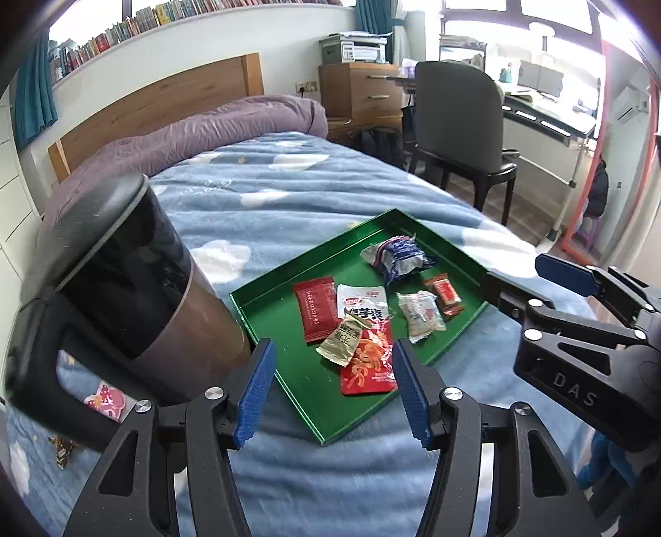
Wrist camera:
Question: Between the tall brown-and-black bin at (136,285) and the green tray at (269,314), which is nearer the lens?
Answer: The tall brown-and-black bin is in front.

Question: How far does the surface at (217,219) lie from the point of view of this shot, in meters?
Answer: About 0.477 m.

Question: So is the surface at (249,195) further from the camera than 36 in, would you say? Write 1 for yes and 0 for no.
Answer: 0

